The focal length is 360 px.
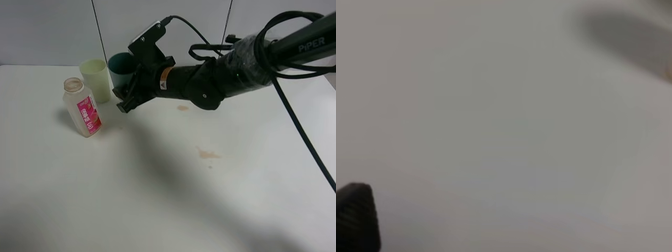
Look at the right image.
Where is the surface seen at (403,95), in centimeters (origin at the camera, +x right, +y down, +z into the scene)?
(-8.1, -2.5, 29.8)

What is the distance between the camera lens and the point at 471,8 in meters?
0.338

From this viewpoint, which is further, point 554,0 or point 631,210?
point 554,0

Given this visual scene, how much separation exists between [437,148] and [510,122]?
0.057 meters

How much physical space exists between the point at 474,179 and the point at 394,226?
59 millimetres

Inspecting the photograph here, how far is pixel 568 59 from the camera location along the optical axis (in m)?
0.304

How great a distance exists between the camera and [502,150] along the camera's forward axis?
270mm

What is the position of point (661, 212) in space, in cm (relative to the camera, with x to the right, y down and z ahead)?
(10.5, 5.7, 24.2)

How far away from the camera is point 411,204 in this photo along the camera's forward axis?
0.257 m

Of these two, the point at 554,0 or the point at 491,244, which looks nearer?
the point at 491,244

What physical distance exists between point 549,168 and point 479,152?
53 mm

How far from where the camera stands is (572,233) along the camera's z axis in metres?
0.241

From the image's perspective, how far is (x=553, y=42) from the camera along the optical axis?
1.027 ft

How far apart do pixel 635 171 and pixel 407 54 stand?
0.688ft

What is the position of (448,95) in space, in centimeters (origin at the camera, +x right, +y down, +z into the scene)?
(-4.5, -2.5, 29.5)

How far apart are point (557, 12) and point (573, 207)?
0.179 meters

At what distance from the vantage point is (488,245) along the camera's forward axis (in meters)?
0.242

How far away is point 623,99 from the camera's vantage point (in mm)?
282

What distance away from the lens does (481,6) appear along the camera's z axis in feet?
1.110

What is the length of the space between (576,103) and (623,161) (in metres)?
0.057
